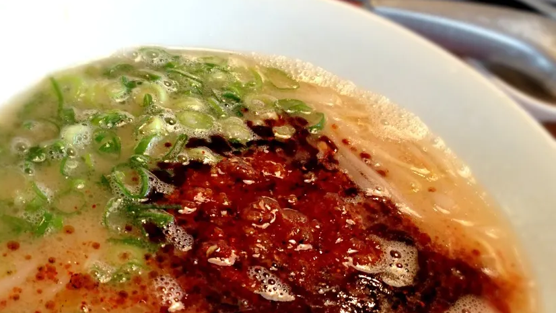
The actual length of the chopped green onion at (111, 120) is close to 1.1 cm.
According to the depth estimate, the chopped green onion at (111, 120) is 24.7 cm from the camera.
